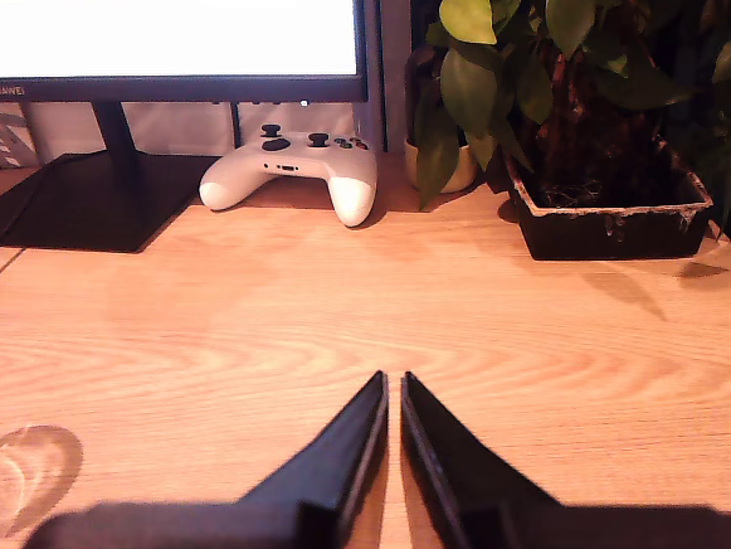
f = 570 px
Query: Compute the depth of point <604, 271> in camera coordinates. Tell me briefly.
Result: About 39.7 cm from the camera.
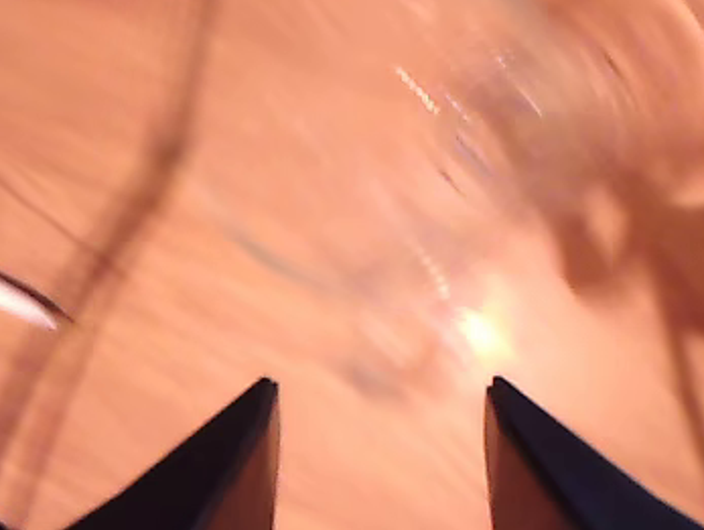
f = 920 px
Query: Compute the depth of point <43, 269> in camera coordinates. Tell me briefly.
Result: About 31.7 cm from the camera.
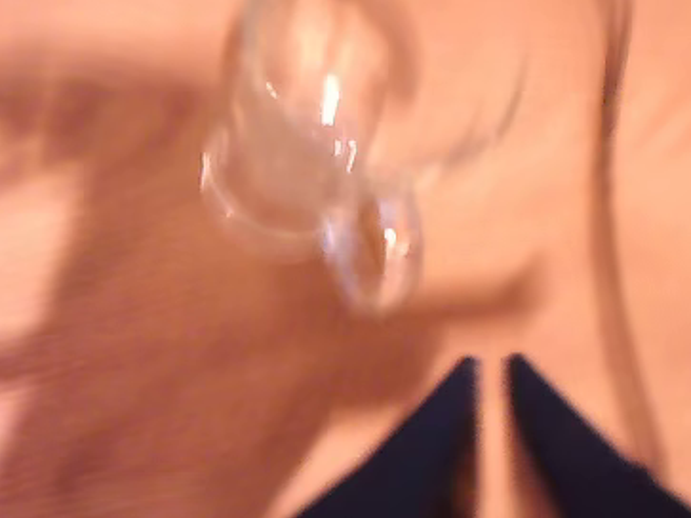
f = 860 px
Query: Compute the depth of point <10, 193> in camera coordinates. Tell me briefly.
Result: About 26.6 cm from the camera.
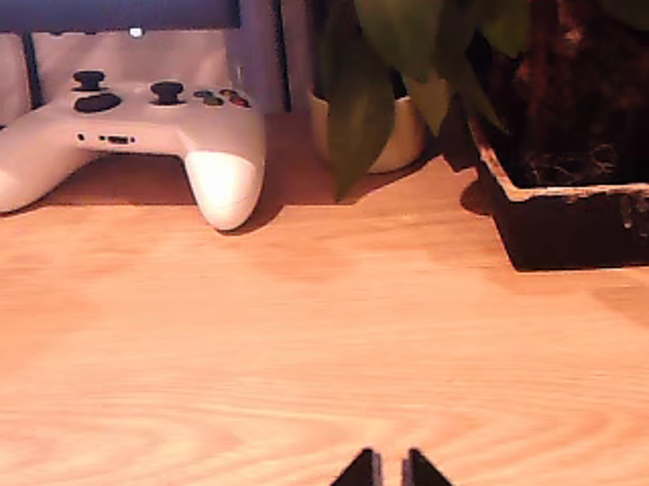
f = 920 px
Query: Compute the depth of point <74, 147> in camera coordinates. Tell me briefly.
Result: About 52.0 cm from the camera.
